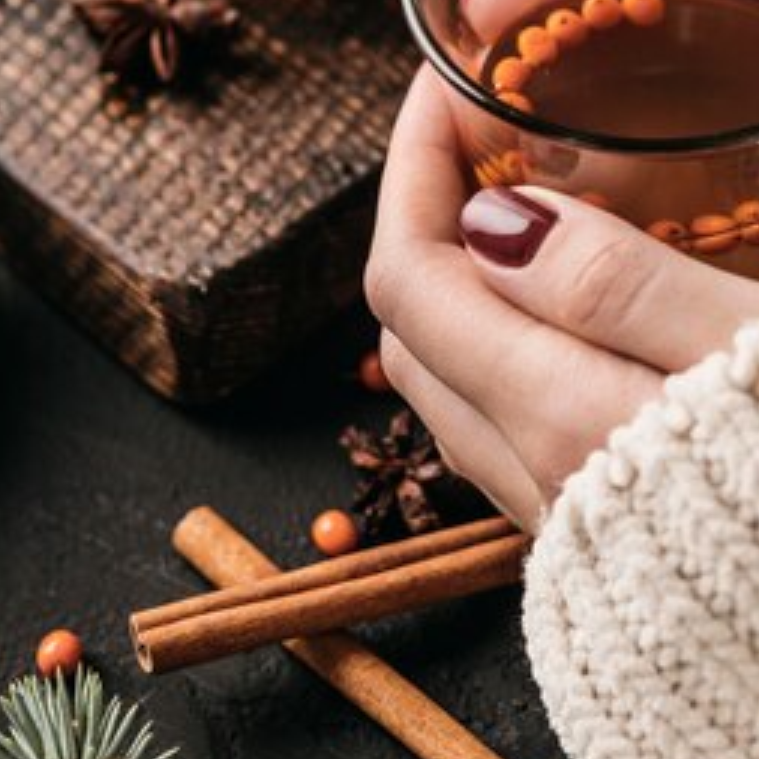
[request] Work out how far the cinnamon stick at 331,607 is from the star anise pod at 154,31.
[reply] Around 14.0 cm.
[request] Camera-to-star anise pod at 154,31 range?
[reply] Around 76.1 cm.
